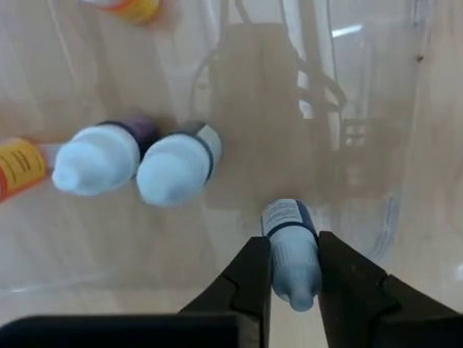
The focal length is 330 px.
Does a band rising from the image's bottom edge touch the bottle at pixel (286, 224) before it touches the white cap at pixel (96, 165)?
Yes

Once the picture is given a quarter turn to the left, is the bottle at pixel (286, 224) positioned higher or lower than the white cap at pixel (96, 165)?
Higher

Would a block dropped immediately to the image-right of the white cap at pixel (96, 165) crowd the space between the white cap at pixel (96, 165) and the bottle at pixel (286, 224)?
Yes

